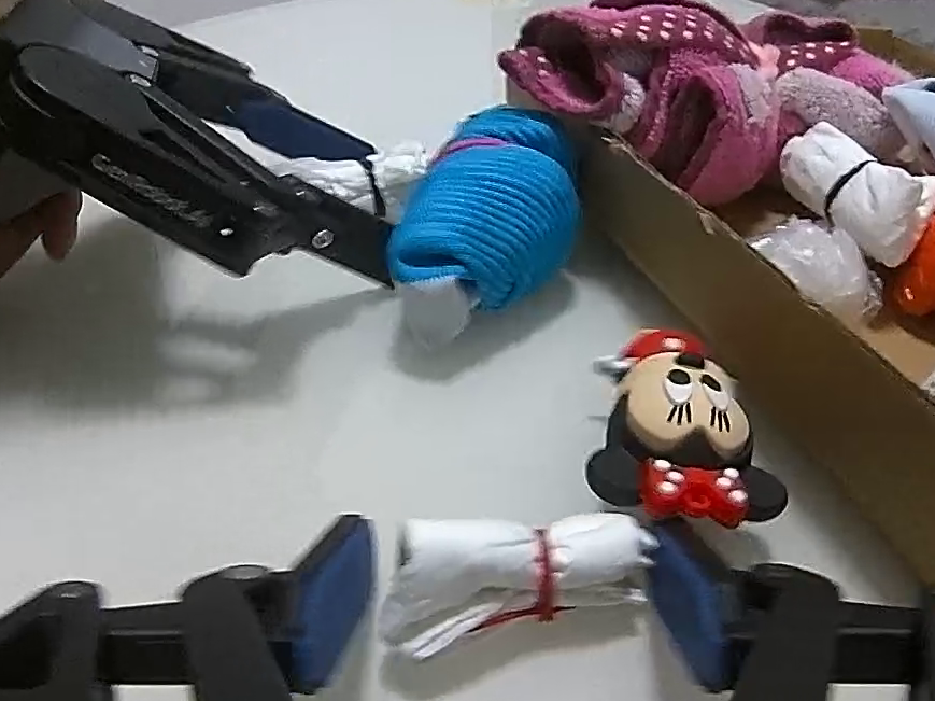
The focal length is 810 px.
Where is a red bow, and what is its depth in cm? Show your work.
Location: (674, 490)
Edge pixels: (642, 487), (748, 500)
Size in pixels = √((748 - 642)² + (500 - 487)²) = 107 px
Physical size ≈ 2.1 cm
Distance = focal length × physical size / size in pixels = 810 × 2.1 / 107 = 15.9 cm
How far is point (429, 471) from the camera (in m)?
0.191
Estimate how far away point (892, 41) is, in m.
0.364
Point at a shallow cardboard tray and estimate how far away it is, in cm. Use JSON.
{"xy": [840, 388], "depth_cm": 15.9}
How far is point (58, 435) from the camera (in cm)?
19.9
